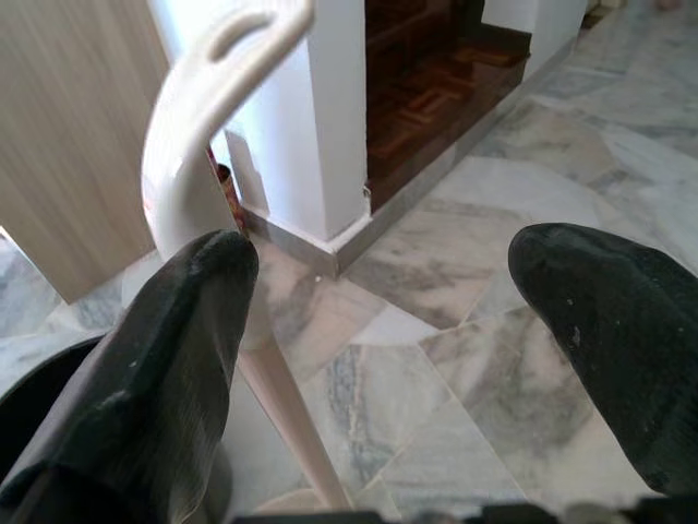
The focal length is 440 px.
point-to-point distance the surface at (110, 104)–the surface at (108, 205) (centimeters) = 24
point-to-point distance the surface at (657, 230)–the surface at (514, 249) (centimeters) = 130
point-to-point distance the surface at (314, 340)–the surface at (562, 332) (centimeters) = 91
